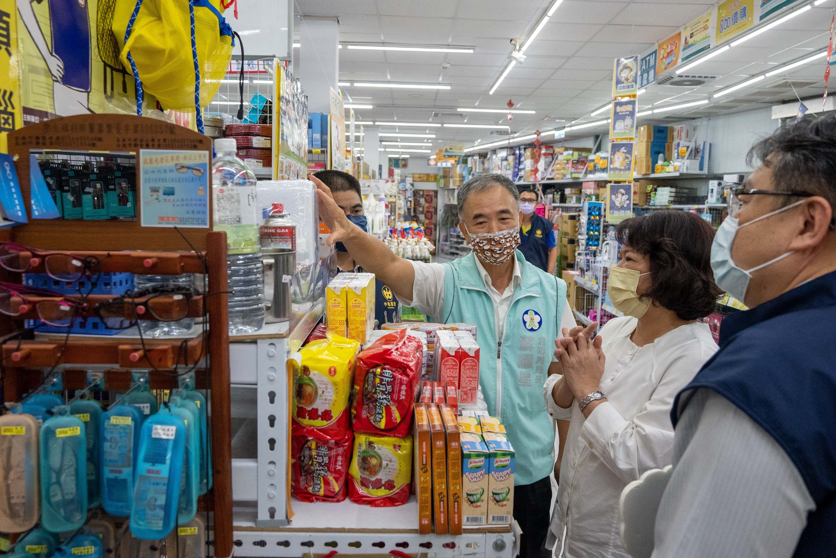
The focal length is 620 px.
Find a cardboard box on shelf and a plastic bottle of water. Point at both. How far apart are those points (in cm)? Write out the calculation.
Cardboard box on shelf: pixel (422, 468), depth ≈ 95.1 cm
Plastic bottle of water: pixel (239, 236), depth ≈ 93.5 cm
Offset across the image ≈ 45.2 cm
Depth offset = 95.1 − 93.5 = 1.6 cm
Total distance = √(offset across the image² + depth offset²) = √(45.2² + 1.6²) = 45.2 cm
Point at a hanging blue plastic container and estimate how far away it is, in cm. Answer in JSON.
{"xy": [157, 476], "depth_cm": 80.1}
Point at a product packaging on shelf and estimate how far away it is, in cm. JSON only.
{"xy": [438, 470], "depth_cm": 94.7}
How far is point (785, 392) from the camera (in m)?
0.634
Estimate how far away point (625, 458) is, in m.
1.103
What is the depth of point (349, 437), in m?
1.028
